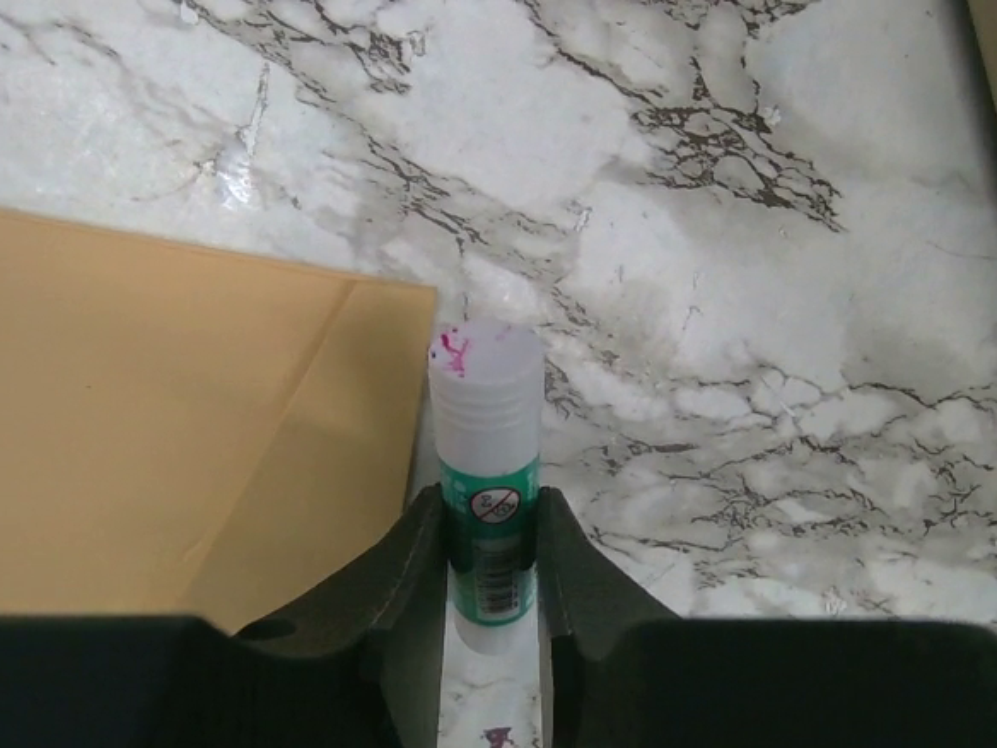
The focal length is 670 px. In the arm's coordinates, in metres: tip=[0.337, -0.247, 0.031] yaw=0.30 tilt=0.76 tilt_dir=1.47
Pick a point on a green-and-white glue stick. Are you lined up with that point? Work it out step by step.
Green-and-white glue stick: pixel (485, 461)
Where the gripper would land if lowered vertically: (494, 502)
Gap right in the picture ≈ -0.010 m
Gap up in the picture ≈ 0.017 m
Picture right, in the arm's axes = (cos(yaw), sin(yaw)) = (cos(0.30), sin(0.30)) = (0.955, 0.296)
Picture up, in the arm's axes = (-sin(yaw), cos(yaw)) = (-0.296, 0.955)
Move = gap right × picture right + gap up × picture up = -0.010 × (0.955, 0.296) + 0.017 × (-0.296, 0.955) = (-0.015, 0.013) m
Goal = tip + move = (0.337, -0.247) + (-0.015, 0.013) = (0.322, -0.234) m
Distance to move = √((-0.015)² + 0.013²) = 0.01985 m
Lined up (within 0.02 m)? 0.01985 < 0.02, so yes
